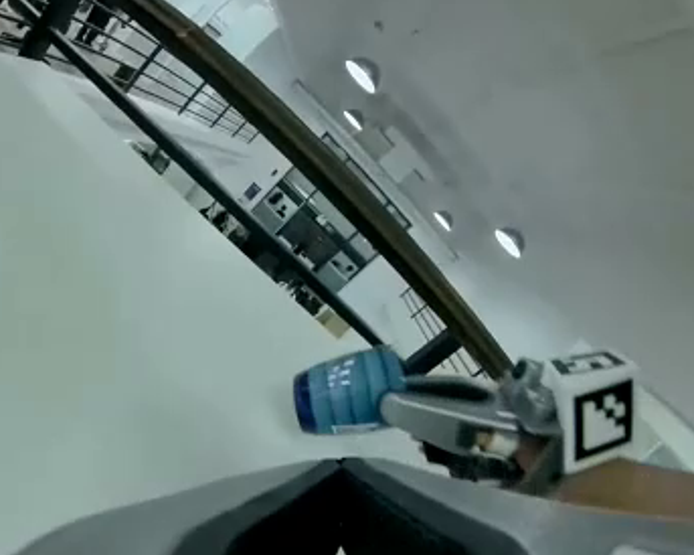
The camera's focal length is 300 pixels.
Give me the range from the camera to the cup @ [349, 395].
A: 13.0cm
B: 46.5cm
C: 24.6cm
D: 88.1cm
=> C: 24.6cm
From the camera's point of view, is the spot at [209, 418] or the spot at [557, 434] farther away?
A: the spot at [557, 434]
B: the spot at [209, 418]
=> B: the spot at [209, 418]
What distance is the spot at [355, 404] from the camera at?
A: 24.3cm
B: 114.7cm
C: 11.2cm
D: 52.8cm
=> A: 24.3cm
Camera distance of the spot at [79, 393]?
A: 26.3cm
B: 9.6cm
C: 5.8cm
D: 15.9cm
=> D: 15.9cm
